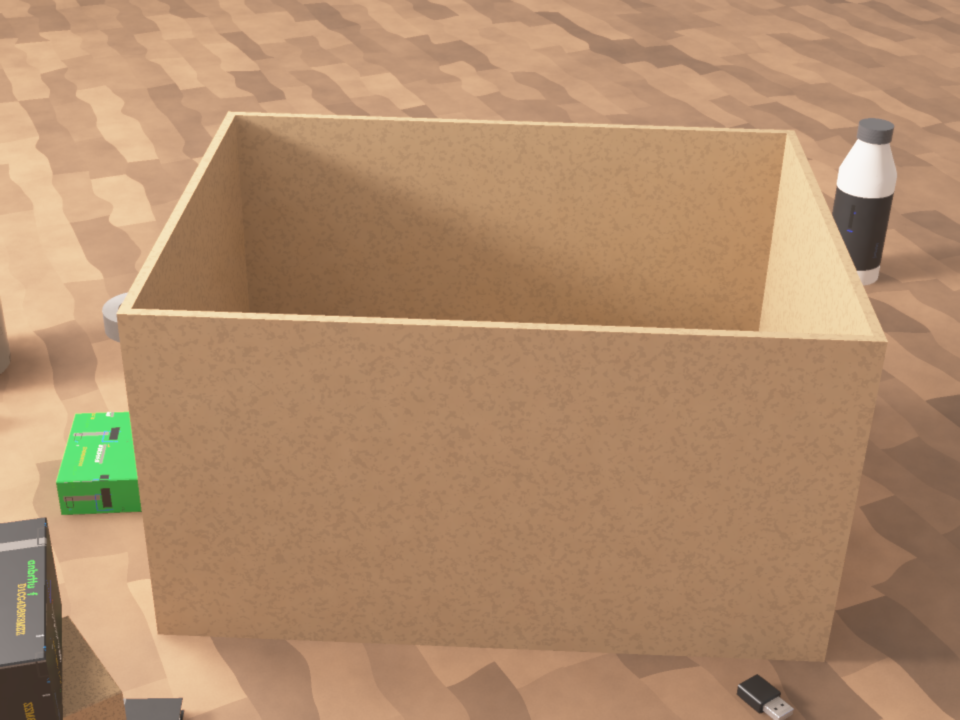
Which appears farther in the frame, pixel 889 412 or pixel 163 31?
pixel 163 31

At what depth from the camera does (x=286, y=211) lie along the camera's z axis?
1.00m

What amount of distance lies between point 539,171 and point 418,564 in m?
0.33

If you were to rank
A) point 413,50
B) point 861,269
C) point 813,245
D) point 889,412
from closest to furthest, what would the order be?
point 813,245, point 889,412, point 861,269, point 413,50

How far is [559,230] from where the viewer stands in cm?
100.5

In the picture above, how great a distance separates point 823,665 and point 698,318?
0.31 meters

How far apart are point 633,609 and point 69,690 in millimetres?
326

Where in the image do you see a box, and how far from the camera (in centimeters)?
(99,466), 92.8 centimeters

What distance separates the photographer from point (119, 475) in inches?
36.18

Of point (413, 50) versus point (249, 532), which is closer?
point (249, 532)

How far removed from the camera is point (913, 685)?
80.3cm

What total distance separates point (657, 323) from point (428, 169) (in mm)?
211

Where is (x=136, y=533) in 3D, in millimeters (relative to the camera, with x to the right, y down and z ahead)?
(-228, 115, 911)

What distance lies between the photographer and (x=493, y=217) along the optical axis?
1001 millimetres

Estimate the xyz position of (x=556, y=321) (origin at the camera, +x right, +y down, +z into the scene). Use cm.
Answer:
(5.8, -2.9, 104.3)

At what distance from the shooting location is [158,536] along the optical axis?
0.79 m

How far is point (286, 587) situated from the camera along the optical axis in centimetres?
80.5

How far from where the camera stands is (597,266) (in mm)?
1019
